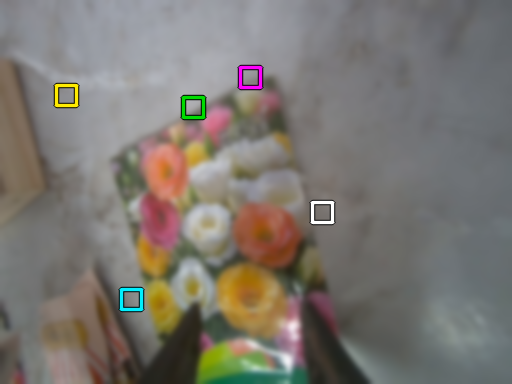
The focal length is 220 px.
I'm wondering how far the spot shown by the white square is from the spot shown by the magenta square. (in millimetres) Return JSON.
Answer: {"value_mm": 65}
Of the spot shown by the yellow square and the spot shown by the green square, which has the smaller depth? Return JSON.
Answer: {"value": "spot shown by the green square"}
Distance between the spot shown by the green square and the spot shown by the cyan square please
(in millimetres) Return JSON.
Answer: {"value_mm": 136}
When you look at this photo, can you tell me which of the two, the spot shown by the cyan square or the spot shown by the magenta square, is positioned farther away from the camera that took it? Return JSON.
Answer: {"value": "spot shown by the cyan square"}
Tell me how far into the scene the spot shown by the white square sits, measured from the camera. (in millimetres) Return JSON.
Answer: {"value_mm": 90}
